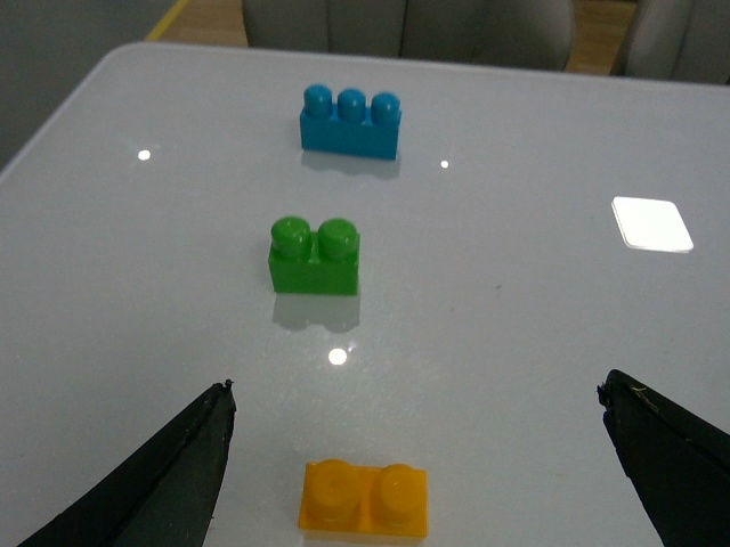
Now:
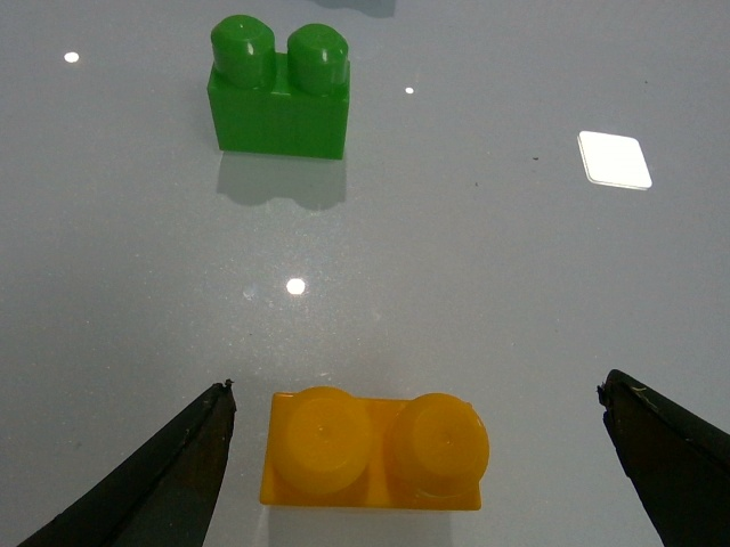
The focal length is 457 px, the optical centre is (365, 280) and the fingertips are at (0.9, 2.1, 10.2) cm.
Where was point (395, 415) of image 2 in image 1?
[375, 476]
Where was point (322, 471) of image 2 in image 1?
[329, 506]
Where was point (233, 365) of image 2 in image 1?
[281, 443]
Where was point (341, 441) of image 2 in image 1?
[342, 490]
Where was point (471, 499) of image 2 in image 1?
[420, 528]
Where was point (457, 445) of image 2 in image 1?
[405, 493]
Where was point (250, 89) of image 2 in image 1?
[295, 260]
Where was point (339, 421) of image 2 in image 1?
[341, 478]
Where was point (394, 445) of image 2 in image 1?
[374, 494]
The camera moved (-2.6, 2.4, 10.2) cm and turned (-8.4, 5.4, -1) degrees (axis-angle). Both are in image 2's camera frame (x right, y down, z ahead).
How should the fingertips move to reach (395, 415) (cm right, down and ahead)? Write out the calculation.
In image 1: (375, 476)
Lens distortion: small
With the camera's turn undone = (375, 476) rotated by (8.4, -5.4, 1) degrees = (330, 401)
Disparity in x = 330 - 395 = -65 px
Pixels from centre = 330 - 365 = -35 px
Depth = (focal length × move right - pixels from centre × move ahead) / disparity = (457 × (-2.6) - (-35) × 10.2) / (-65) = (-1188.2 - (-357)) / (-65) = -831.2 / (-65) = 12.8 cm
Right of the camera = (x - centre x) × depth / focal length = (395 - 365) × 12.8 / 457 = 0.8 cm
Down from the camera = (y - centre y) × depth / focal length = (415 - 280) × 12.8 / 457 = 3.8 cm
Offset = (right, down, depth) - fingertips = (0.8, 3.8, 12.8) - (0.9, 2.1, 10.2) = (-0.1, 1.7, 2.6) cm
If I closed now, would that point be between the fingertips? no
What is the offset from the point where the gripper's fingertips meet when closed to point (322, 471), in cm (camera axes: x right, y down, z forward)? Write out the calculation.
In image 1: (329, 506)
Lens distortion: too large to triangulate
Depth ≈ 11.0 cm
Right of the camera = (x - centre x) × depth / focal length = (322 - 365) × 11.0 / 457 = -1.0 cm
Down from the camera = (y - centre y) × depth / focal length = (471 - 280) × 11.0 / 457 = 4.6 cm
Offset = (right, down, depth) - fingertips = (-1.0, 4.6, 11.0) - (0.9, 2.1, 10.2) = (-1.9, 2.5, 0.8) cm
If I closed now, would that point be between the fingertips? no
